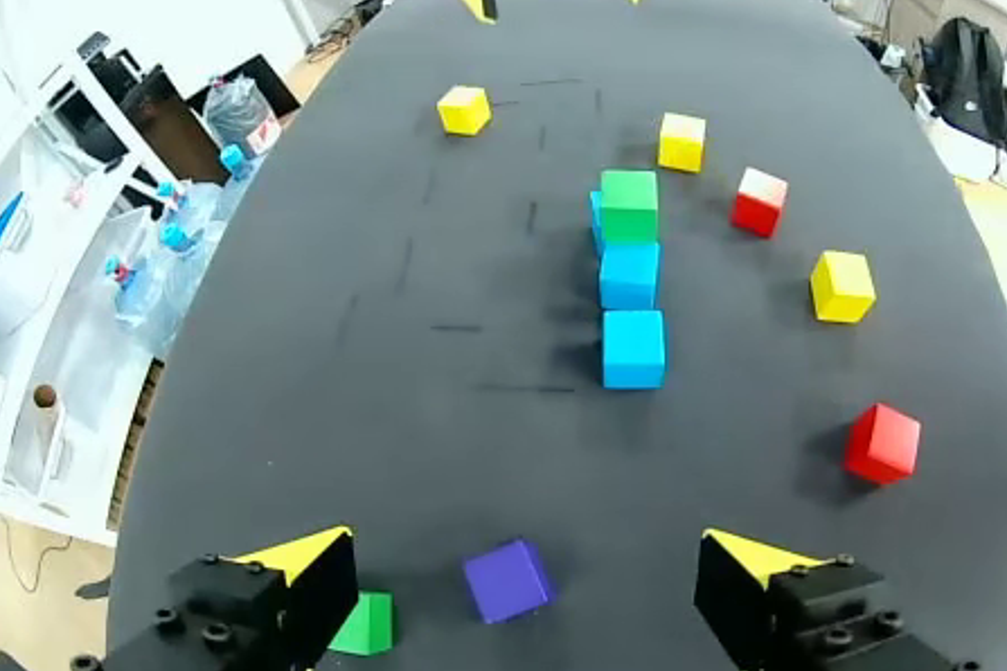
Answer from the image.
Prompt: If a crop mistakenly cut the yellow cube at pixel x=845, y=296 out of the photo, which half was removed, left or right?
Response: Right.

Prompt: Moving the center of a region of interest from the purple cube at pixel x=510, y=584 over to the red cube at pixel x=886, y=433, is the horizontal move to the left or right?
Response: Right.

Prompt: Splitting the image with a vertical line between the red cube at pixel x=886, y=433 and the blue cube at pixel x=634, y=354, is the red cube at pixel x=886, y=433 in the right or left part?
Response: Right.

Prompt: If the picture were rotated 90 degrees clockwise, would the yellow cube at pixel x=845, y=296 appear above or below the purple cube at pixel x=510, y=584?
Response: Below.

Prompt: Reading the image line by line, starting at the top like a page of text, which of the blue cube at pixel x=634, y=354 or the green cube at pixel x=629, y=190 comes later?
Response: The blue cube.

